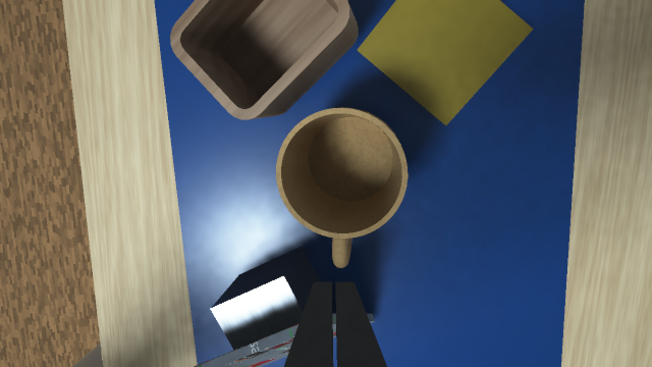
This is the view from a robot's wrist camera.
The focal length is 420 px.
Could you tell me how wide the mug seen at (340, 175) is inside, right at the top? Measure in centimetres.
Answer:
7
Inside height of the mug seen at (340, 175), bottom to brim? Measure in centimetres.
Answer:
6
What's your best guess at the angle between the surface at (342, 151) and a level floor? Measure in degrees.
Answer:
0
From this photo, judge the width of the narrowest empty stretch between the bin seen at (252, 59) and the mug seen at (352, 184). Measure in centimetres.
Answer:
2
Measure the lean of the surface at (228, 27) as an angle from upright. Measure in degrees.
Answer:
0
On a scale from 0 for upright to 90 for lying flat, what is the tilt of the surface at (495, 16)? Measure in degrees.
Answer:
90
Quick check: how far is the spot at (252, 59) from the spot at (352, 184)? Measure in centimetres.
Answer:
12
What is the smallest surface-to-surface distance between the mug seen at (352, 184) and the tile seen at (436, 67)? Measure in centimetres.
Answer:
3
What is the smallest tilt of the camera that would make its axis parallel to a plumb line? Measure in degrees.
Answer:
14
